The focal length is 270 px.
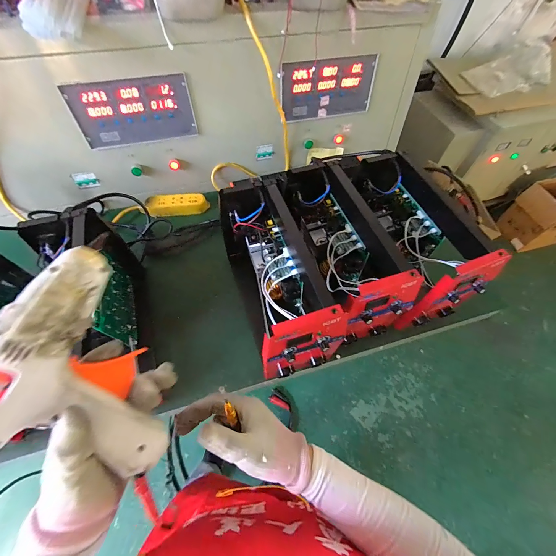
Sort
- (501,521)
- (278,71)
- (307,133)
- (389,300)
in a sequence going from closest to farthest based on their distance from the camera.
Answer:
1. (389,300)
2. (278,71)
3. (307,133)
4. (501,521)

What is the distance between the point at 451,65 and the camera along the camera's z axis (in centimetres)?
155.5

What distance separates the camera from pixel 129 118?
0.657 meters

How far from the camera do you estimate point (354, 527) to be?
0.917ft

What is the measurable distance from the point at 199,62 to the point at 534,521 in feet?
6.454

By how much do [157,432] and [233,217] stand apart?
0.430m

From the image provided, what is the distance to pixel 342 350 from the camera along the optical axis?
61.2 centimetres

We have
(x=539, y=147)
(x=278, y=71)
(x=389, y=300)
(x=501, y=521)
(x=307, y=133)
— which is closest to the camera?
(x=389, y=300)

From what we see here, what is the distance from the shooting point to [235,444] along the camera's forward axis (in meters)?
0.263

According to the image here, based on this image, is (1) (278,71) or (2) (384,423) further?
(2) (384,423)

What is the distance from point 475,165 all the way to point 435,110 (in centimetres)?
40.6

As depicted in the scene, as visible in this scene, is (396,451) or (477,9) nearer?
(396,451)

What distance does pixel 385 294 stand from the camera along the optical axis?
0.460 m

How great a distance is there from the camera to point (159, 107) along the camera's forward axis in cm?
66.0

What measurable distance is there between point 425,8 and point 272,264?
0.716 metres

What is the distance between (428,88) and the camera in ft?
5.297

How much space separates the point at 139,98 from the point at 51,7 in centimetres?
18.3

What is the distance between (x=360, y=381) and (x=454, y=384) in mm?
470

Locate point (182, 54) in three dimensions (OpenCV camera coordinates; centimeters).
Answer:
(-21.2, -49.4, 59.5)

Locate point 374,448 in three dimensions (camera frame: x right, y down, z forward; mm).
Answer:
(434, 771, 1212)

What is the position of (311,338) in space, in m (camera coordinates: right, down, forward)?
(0.054, 0.099, 0.438)

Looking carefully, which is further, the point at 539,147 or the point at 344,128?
the point at 539,147

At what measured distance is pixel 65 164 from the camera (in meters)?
0.756
